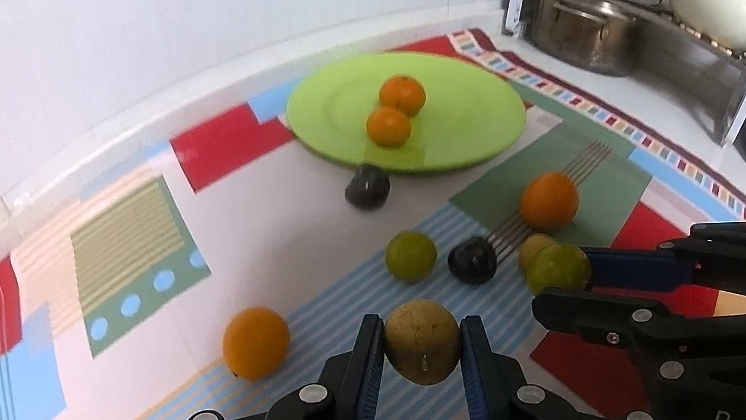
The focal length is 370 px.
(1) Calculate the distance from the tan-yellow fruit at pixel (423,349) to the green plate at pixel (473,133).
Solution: 9.0 inches
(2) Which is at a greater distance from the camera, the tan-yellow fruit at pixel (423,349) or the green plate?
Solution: the green plate
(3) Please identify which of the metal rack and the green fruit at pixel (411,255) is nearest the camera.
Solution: the green fruit
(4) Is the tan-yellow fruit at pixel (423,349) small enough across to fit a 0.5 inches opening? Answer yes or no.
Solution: no
